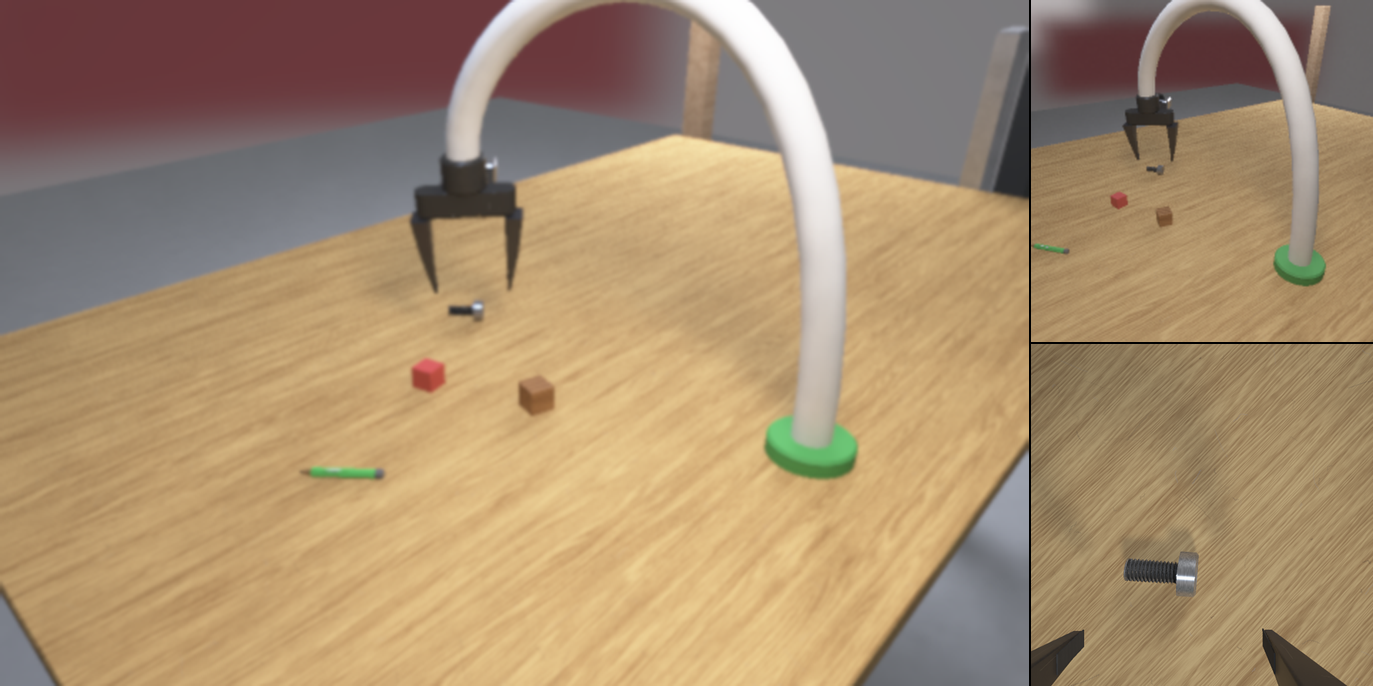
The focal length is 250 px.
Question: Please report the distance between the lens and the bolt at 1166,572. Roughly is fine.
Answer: 17 cm

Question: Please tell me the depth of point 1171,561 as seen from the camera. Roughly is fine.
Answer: 19 cm

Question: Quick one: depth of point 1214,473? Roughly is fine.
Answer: 19 cm

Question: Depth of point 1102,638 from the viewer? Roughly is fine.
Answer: 19 cm

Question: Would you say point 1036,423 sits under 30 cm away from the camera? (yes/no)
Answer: yes

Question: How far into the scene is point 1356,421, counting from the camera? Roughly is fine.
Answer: 20 cm

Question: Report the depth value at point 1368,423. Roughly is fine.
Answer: 20 cm

